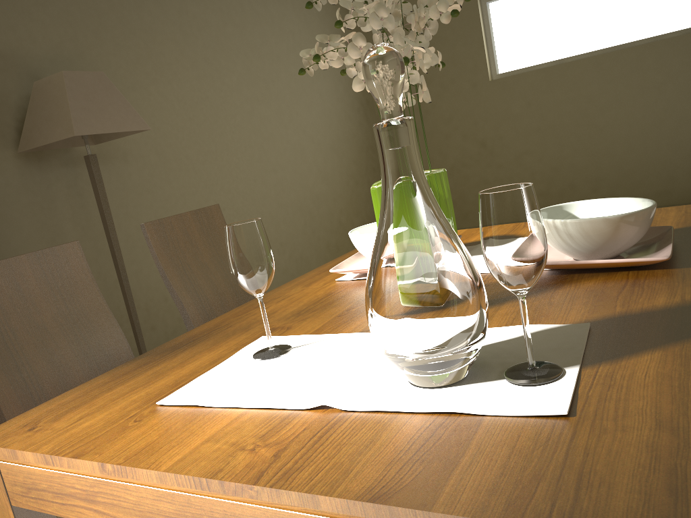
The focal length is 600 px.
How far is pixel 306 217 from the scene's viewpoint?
5.58 metres

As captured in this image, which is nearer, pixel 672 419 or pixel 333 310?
pixel 672 419

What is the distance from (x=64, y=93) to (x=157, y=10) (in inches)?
59.3

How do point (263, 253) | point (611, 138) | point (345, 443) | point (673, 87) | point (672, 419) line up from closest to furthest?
point (672, 419) → point (345, 443) → point (263, 253) → point (673, 87) → point (611, 138)

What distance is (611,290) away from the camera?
1.02m

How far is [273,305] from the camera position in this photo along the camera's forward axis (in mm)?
1397

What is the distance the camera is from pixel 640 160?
578cm

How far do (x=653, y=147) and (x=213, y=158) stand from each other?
4.11 metres

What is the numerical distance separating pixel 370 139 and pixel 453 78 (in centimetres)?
112

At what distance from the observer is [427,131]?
674 centimetres

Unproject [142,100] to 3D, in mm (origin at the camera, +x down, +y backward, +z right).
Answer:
(-1067, -4034, -1367)

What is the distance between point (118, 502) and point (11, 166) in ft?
9.86

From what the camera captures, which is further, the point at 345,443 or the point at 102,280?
the point at 102,280

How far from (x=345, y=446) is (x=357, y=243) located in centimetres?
87

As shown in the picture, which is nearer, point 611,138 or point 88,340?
point 88,340

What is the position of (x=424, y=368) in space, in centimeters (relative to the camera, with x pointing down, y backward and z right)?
(13, -73, 10)

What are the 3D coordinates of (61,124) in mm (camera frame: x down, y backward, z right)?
(-676, -3007, -1426)

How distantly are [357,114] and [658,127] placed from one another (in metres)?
2.99

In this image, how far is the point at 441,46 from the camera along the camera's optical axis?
21.1ft

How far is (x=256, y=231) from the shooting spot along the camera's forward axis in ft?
3.20

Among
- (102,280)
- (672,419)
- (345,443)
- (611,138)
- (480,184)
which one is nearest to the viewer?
(672,419)

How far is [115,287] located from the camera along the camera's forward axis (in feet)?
12.2

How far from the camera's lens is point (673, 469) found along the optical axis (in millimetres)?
507
